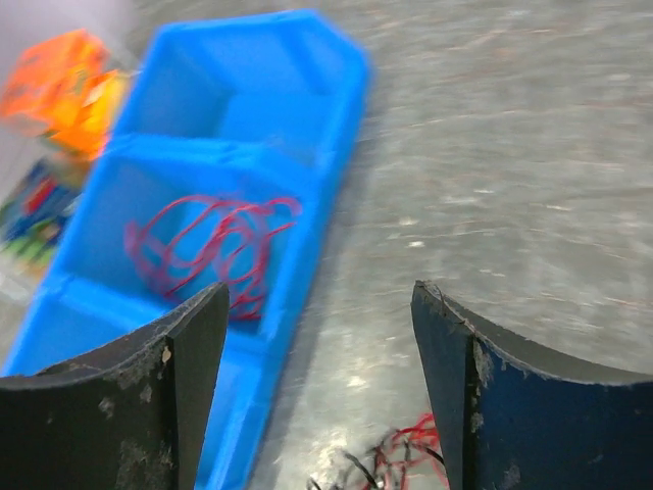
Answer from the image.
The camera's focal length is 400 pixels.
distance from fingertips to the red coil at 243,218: 0.318 metres
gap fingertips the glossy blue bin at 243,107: 0.422 metres
